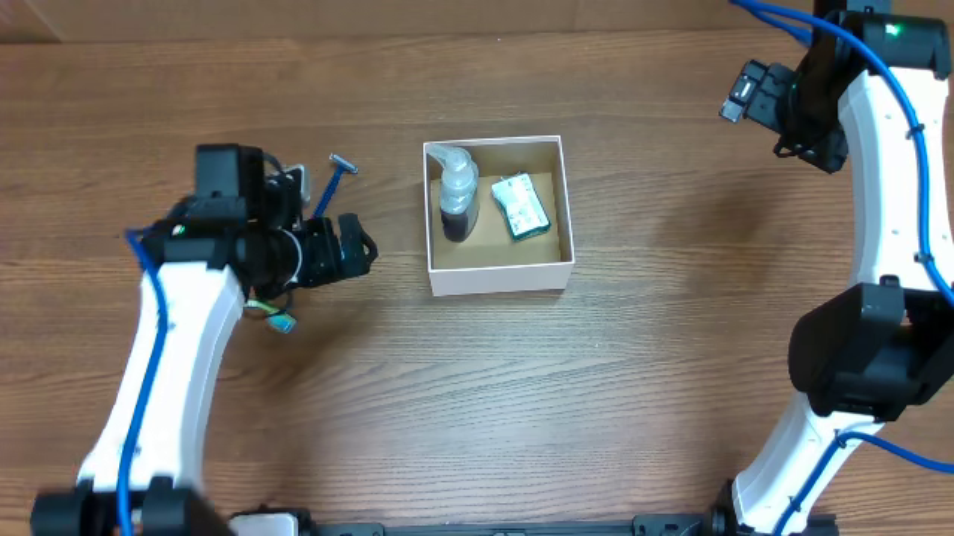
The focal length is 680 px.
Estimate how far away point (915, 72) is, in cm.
51.6
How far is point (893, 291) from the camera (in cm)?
45.9
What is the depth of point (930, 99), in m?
0.509
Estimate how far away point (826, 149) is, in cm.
70.6
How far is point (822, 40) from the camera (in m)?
0.567
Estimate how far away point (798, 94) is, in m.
0.666
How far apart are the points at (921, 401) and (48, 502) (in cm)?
59.8
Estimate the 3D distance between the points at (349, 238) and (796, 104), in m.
0.463
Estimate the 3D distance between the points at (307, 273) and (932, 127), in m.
0.558
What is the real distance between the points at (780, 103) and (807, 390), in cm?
31.9
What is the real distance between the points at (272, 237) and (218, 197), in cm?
7.3
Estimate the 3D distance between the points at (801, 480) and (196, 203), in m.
0.585
